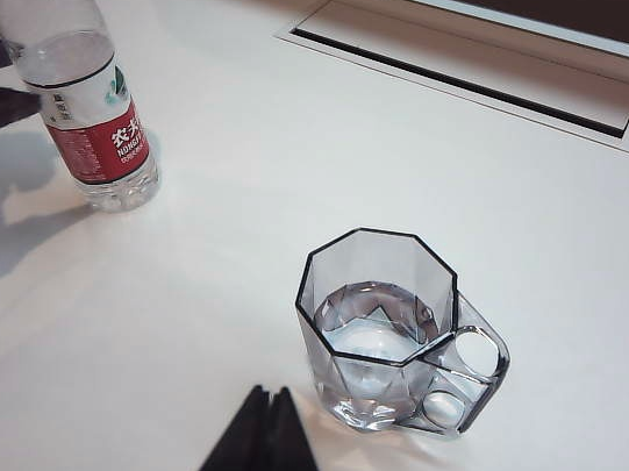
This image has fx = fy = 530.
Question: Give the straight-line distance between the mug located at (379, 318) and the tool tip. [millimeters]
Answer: 248mm

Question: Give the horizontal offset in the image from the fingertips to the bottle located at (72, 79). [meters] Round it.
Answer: 0.16m left

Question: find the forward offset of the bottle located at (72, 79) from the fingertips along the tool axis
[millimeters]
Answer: 273mm

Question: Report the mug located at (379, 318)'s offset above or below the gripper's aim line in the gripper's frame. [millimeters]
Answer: 156mm down

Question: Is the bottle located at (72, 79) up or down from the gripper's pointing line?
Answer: down

